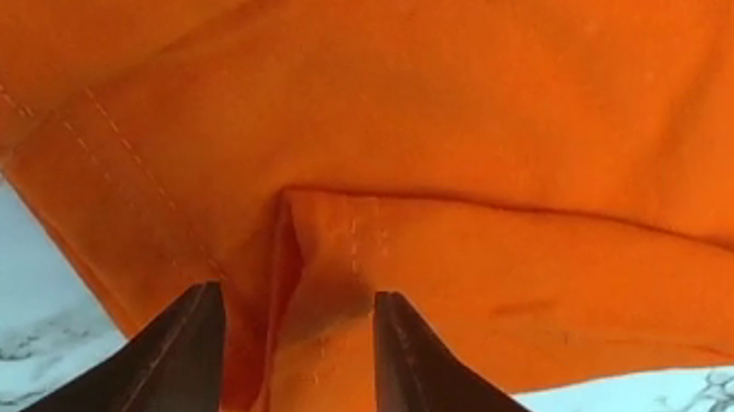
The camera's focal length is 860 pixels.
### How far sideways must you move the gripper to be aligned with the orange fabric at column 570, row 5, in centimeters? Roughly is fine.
5 right

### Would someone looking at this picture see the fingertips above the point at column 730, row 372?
yes

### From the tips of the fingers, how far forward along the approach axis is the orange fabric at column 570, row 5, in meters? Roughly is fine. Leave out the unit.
0.04

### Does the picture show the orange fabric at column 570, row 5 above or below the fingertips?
above

